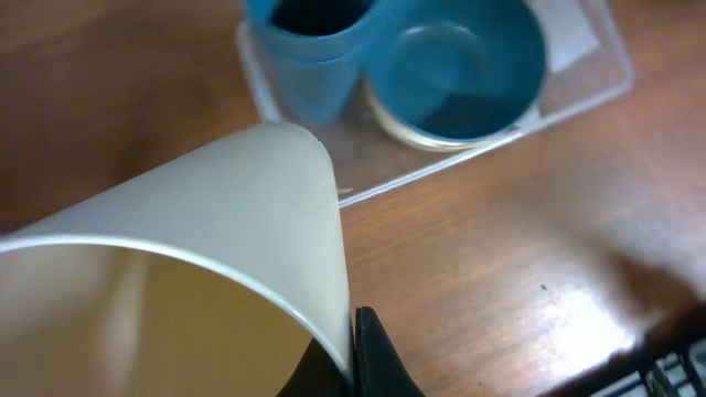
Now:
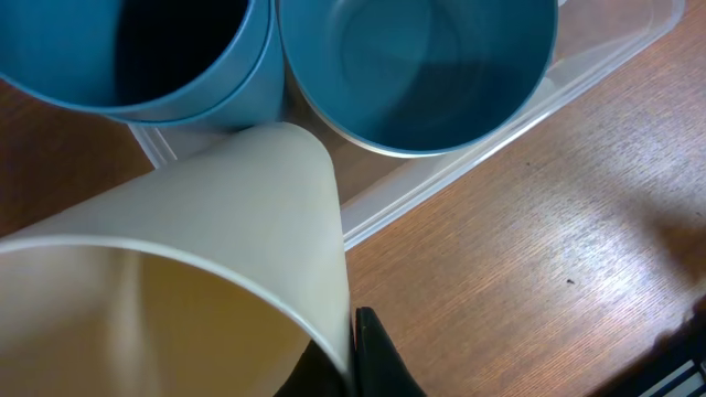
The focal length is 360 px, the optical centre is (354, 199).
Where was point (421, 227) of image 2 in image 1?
[429, 217]
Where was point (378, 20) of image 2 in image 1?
[425, 58]
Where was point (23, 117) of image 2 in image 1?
[152, 75]
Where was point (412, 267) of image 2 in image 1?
[416, 248]
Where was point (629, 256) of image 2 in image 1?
[594, 276]
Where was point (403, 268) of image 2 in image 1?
[409, 247]
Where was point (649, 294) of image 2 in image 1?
[608, 313]
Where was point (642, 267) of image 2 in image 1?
[604, 288]
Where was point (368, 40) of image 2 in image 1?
[415, 69]
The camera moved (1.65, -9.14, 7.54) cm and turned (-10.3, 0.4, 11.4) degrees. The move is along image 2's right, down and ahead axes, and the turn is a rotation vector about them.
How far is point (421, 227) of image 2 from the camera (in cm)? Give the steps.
Match in image 1: (429, 217)
Lens distortion: small
With the camera's turn undone = (429, 217) rotated by (10.3, -0.4, -11.4) degrees = (423, 137)
Parallax in y = 137 − 227 = -90 px
Pixels from centre = 137 − 199 = -62 px
Depth = (focal length × move down − pixels from centre × move ahead) ÷ parallax = (360 × (-9.14) − (-62) × 7.54) ÷ (-90) = (-3290.4 − (-467.48)) ÷ (-90) = -2822.92 ÷ (-90) = 31.4 cm
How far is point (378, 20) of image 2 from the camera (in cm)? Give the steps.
Match in image 1: (425, 58)
Lens distortion: small
With the camera's turn undone = (425, 58) rotated by (10.3, -0.4, -11.4) degrees = (390, -35)
Parallax in y = -35 − 20 = -55 px
Pixels from centre = -35 − 199 = -234 px
Depth = (focal length × move down − pixels from centre × move ahead) ÷ parallax = (360 × (-9.14) − (-234) × 7.54) ÷ (-55) = (-3290.4 − (-1764.36)) ÷ (-55) = -1526.04 ÷ (-55) = 27.7 cm
